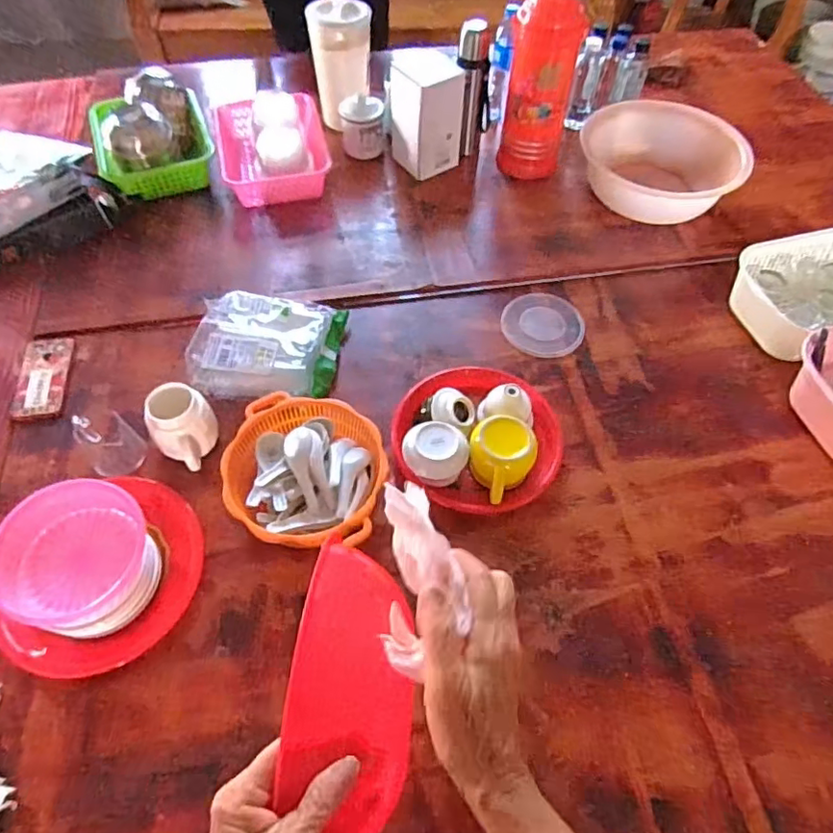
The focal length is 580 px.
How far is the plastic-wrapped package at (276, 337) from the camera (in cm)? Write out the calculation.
Opposite edges: (187, 346), (342, 346)
Physical size ≈ 25.5 cm
Size in pixels = 342 - 187 = 155 px
Distance from the camera = focal length · physical size / size in pixels = 580 · 25.5 / 155 = 95.4 cm
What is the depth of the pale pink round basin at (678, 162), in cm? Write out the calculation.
Opposite edges: (584, 160), (755, 160)
Physical size ≈ 34.3 cm
Size in pixels = 755 - 584 = 171 px
Distance from the camera = focal length · physical size / size in pixels = 580 · 34.3 / 171 = 116.3 cm
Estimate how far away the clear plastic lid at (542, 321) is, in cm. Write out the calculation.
Opposite edges: (500, 325), (585, 325)
Physical size ≈ 15.1 cm
Size in pixels = 585 - 500 = 85 px
Distance from the camera = focal length · physical size / size in pixels = 580 · 15.1 / 85 = 103.0 cm
